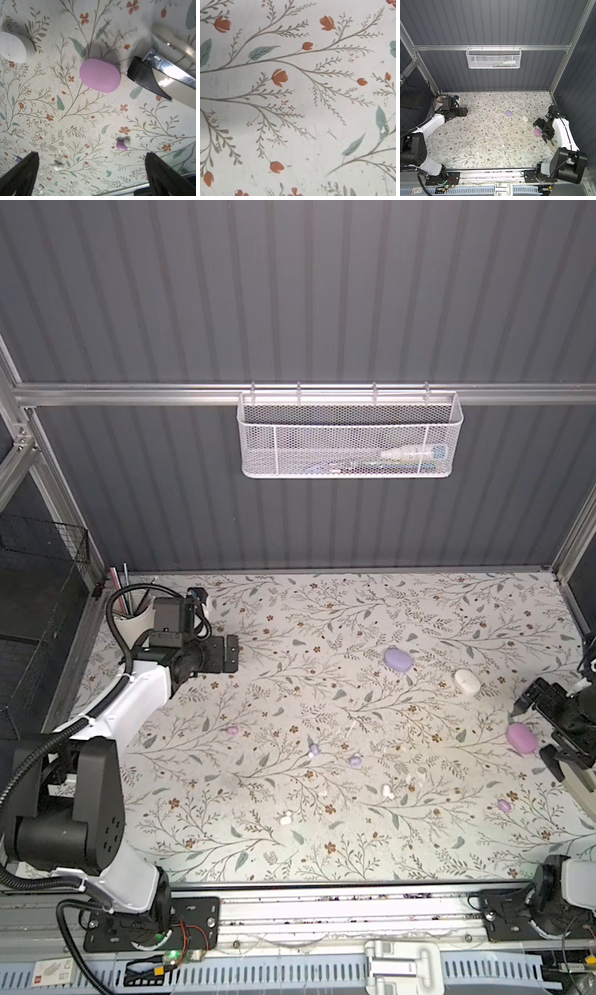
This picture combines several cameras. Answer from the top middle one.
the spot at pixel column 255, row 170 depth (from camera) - 22.1 centimeters.
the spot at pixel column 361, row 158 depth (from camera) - 24.2 centimeters.
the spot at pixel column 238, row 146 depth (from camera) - 22.1 centimeters.
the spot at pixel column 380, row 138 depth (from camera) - 24.9 centimeters.
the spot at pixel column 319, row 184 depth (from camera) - 23.0 centimeters.
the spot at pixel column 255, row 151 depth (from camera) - 22.4 centimeters.
